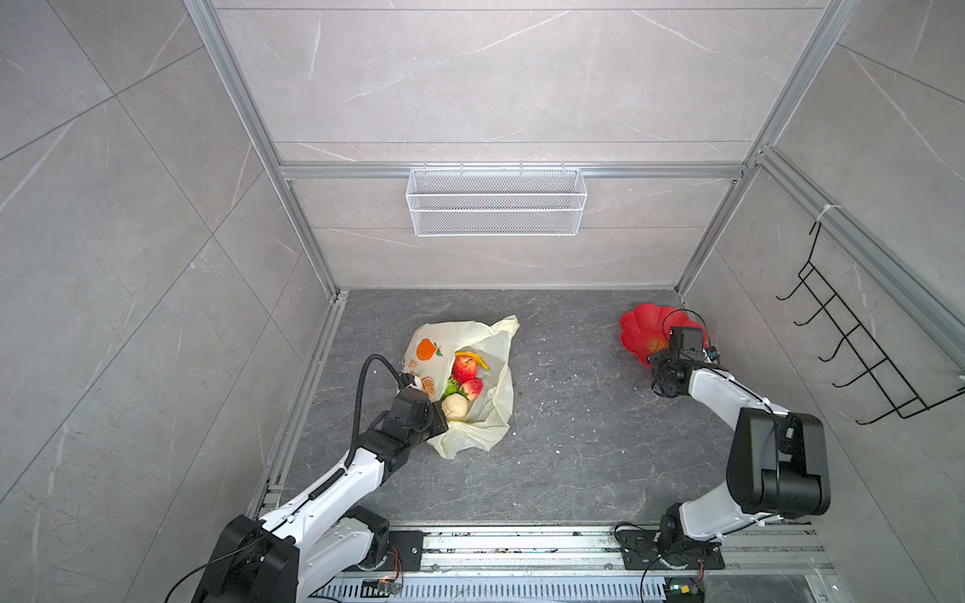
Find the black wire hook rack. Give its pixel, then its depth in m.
(842, 317), 0.720 m
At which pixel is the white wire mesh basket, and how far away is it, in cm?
(471, 206), 95.4 cm
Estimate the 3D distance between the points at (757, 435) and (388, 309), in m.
0.992
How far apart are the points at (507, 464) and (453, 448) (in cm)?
14.4
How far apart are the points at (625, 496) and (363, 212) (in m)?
0.992
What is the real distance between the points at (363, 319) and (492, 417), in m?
0.539
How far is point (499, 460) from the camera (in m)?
0.875
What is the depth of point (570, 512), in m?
0.803
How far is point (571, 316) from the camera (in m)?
1.159
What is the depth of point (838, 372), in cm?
72.7
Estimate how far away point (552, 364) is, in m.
1.047
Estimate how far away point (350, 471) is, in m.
0.546
